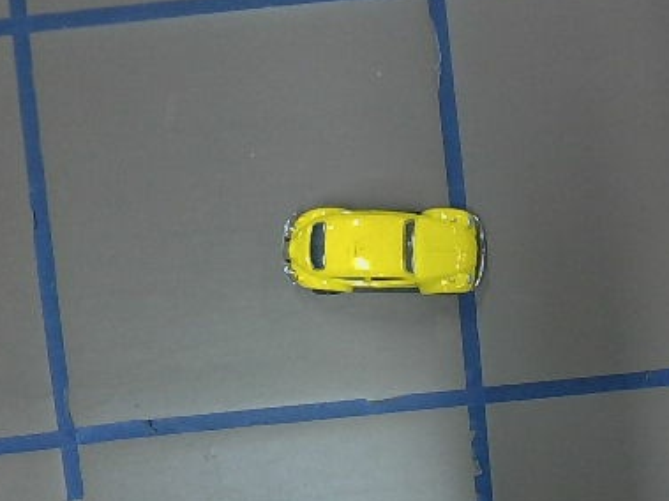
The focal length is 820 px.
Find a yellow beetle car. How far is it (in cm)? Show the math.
Position in the image: (339, 251)
Edges: (285, 250), (484, 250)
Size in the image = 484 - 285 = 199 px
Actual size: about 11.3 cm
Distance from the camera = focal length * actual size / size in the image = 820 * 11.3 / 199 = 46.6 cm
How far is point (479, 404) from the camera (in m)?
0.482
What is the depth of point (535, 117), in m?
0.474
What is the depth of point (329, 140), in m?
0.474
